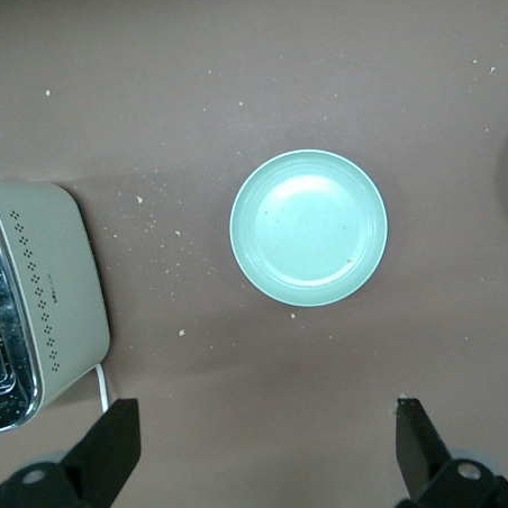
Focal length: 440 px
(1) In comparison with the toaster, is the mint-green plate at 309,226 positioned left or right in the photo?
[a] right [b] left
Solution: a
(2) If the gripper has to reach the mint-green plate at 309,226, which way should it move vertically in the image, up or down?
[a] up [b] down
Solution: a
